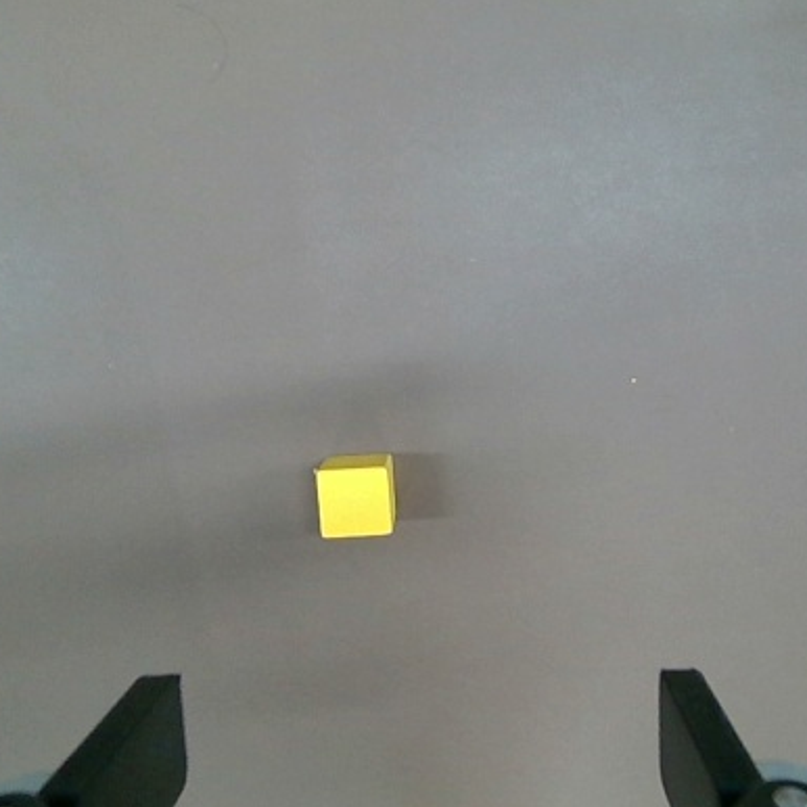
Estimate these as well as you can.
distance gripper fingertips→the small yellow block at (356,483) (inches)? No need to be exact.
Distance is 16 in.
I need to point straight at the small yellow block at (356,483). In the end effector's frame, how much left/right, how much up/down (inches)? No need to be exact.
The gripper should go 3 in left and 2 in down.
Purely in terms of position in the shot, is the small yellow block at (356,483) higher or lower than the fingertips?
In the shot, the small yellow block at (356,483) appears higher than the fingertips.
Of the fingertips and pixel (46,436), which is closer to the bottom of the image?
The fingertips are closer to the bottom edge than pixel (46,436).
